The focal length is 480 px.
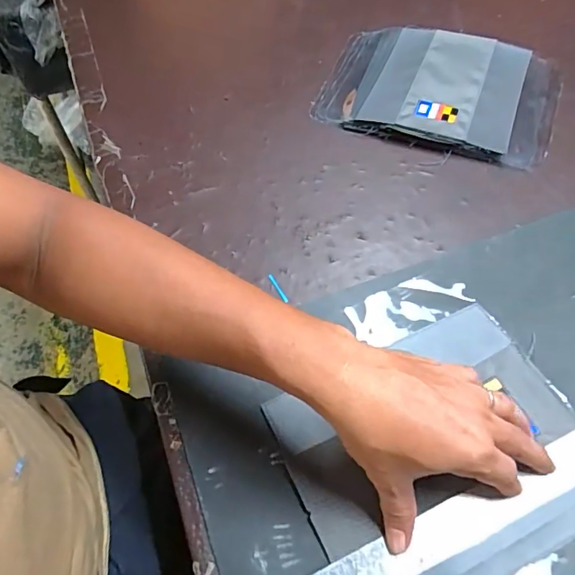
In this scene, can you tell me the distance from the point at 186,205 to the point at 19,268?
22.8 centimetres

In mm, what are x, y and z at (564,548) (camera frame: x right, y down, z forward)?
(185, 174, 356)

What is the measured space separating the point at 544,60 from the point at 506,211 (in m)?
0.304

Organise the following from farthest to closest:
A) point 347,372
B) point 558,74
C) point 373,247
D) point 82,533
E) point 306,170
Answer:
point 558,74 → point 306,170 → point 373,247 → point 82,533 → point 347,372

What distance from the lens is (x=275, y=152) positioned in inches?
22.86

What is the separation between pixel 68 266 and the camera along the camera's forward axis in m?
0.323

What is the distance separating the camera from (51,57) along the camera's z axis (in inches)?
38.60

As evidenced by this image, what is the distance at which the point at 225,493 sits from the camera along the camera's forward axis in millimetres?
372

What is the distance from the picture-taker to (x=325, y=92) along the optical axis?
0.640m

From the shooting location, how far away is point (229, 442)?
392 mm

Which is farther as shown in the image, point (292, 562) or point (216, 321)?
point (292, 562)

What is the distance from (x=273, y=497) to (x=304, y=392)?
0.117m

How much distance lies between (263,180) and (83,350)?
0.968 m

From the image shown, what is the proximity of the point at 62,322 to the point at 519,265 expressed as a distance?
1216mm

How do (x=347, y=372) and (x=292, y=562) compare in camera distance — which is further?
(x=292, y=562)

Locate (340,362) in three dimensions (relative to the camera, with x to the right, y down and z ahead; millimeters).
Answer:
(30, 44, 300)

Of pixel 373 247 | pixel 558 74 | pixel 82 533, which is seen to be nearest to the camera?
pixel 82 533

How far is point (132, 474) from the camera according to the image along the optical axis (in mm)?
440

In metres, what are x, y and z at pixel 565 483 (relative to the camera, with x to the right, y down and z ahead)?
(0.198, 0.139, 0.376)

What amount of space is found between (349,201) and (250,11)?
0.699 metres

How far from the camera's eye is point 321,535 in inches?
13.95

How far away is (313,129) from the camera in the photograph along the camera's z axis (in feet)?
1.992

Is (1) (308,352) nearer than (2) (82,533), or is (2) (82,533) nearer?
(1) (308,352)
